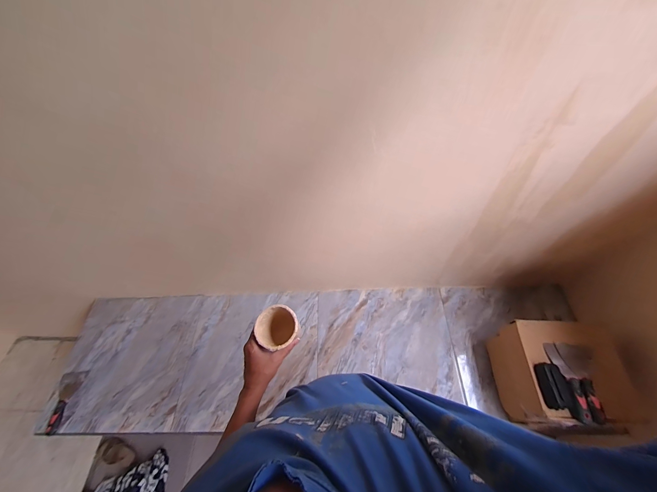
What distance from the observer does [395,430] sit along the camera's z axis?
0.27 meters

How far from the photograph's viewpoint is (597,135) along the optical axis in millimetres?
537

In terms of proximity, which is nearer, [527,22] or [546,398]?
[527,22]

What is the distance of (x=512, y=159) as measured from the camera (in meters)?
0.58

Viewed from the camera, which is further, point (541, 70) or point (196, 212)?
point (196, 212)

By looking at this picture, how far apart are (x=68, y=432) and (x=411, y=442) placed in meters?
1.27

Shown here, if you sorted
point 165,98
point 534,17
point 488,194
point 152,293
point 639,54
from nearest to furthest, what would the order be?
point 534,17 → point 639,54 → point 488,194 → point 165,98 → point 152,293

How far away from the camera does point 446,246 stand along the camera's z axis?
3.011ft

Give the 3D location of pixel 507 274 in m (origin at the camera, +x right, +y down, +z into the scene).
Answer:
(0.674, 0.106, 1.045)

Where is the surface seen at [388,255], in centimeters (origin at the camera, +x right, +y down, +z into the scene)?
(23.1, 3.7, 107.7)

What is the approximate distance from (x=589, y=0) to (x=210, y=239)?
47.98 inches

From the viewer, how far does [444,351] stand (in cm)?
100.5

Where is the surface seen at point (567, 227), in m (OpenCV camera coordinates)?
(0.668, -0.052, 0.775)

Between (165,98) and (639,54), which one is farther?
(165,98)

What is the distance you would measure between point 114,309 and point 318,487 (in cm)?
133.2

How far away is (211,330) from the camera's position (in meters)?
1.10

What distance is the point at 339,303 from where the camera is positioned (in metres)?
1.14

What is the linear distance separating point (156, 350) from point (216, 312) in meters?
0.26

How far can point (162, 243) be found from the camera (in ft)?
3.64

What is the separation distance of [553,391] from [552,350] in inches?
4.81

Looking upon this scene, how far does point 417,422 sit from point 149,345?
1.16 metres

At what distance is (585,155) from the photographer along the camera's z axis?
1.894ft

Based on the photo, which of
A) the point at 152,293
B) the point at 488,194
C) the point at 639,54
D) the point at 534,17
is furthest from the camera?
the point at 152,293
